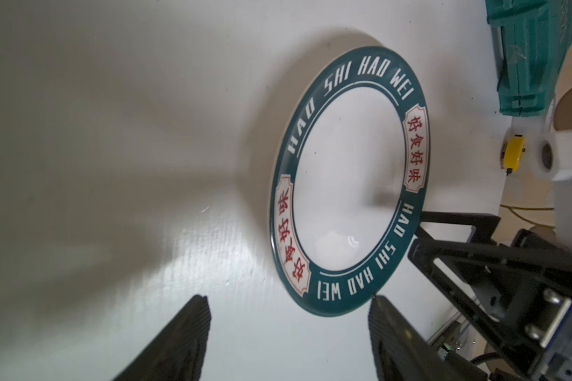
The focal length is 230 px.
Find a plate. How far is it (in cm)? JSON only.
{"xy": [350, 174], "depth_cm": 17.9}
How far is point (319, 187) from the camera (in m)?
0.161
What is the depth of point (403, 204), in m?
0.236
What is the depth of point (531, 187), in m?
0.529
